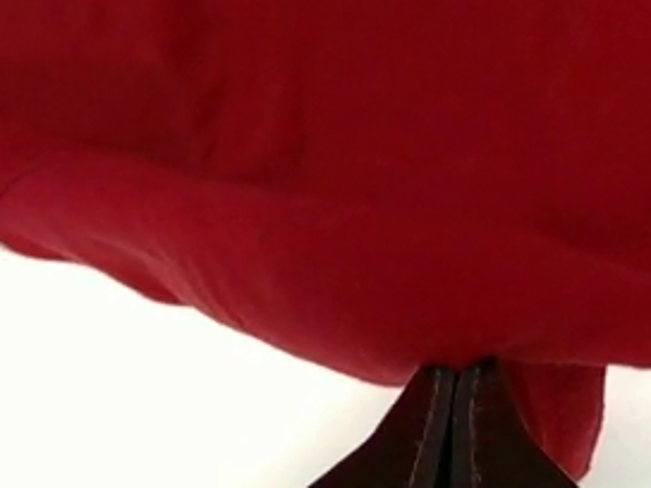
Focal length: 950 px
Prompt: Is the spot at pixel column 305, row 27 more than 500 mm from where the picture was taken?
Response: No.

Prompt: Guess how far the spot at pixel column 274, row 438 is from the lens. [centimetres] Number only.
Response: 31.5

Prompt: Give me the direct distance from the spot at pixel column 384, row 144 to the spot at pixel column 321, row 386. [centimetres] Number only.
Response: 8.3

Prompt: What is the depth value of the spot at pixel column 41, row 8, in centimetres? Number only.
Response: 28.8

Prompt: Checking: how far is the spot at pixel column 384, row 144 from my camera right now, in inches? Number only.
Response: 10.6

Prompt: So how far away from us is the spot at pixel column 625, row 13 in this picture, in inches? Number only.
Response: 9.4

